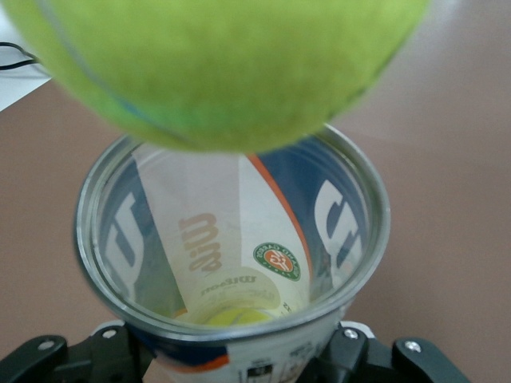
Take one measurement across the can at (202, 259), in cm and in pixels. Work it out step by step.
Real size ≈ 9.7 cm
Edges: (81, 266), (383, 250)
Size in the image = √((383 − 81)² + (266 − 250)²) = 302 px
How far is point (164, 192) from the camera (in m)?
0.152
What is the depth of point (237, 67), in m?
0.075
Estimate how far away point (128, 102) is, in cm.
8.3
